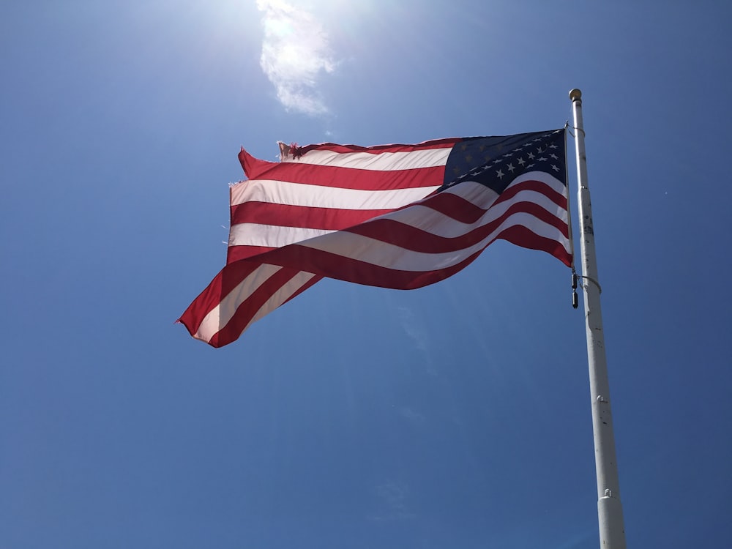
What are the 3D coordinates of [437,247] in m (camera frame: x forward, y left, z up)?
(10.95, -1.12, 0.43)

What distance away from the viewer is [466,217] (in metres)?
11.3

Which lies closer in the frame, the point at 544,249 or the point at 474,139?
the point at 544,249

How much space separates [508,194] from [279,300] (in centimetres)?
414

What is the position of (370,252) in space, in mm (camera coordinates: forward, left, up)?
(10641, -61, 330)

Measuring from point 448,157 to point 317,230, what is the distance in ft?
9.33

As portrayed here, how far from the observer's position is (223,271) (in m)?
10.5

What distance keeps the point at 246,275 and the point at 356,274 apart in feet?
5.53

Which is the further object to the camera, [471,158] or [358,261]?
[471,158]

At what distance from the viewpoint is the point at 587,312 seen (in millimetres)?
9164

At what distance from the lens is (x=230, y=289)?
10570 millimetres

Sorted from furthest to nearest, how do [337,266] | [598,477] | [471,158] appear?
1. [471,158]
2. [337,266]
3. [598,477]

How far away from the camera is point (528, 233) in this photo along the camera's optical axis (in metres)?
11.0

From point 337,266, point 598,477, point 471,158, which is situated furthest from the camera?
point 471,158

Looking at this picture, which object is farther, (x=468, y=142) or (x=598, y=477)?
(x=468, y=142)

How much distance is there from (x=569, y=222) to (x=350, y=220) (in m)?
3.82

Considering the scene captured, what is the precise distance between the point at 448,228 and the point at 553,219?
1.67 m

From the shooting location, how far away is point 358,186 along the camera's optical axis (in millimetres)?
12945

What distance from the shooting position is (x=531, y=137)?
41.8 feet

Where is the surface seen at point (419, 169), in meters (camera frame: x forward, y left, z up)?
(12.99, -0.99, 1.96)

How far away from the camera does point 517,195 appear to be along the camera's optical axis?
1148 cm

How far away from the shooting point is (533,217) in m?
11.2

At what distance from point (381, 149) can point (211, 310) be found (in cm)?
489
